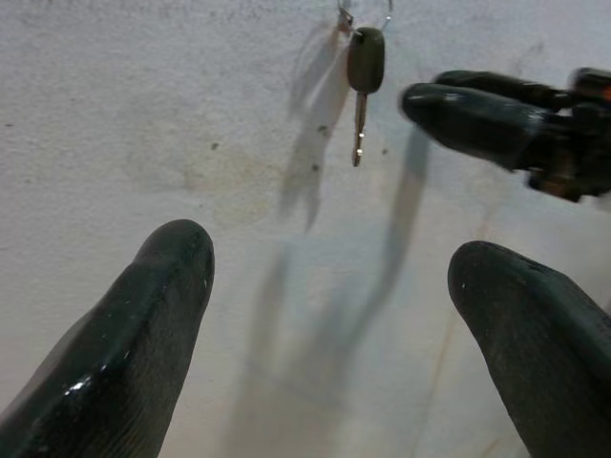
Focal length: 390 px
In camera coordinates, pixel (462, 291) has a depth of 3.9 inches.
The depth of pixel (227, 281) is 11.0 inches.
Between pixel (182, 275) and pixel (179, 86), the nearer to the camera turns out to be pixel (182, 275).
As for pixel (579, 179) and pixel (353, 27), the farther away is pixel (353, 27).
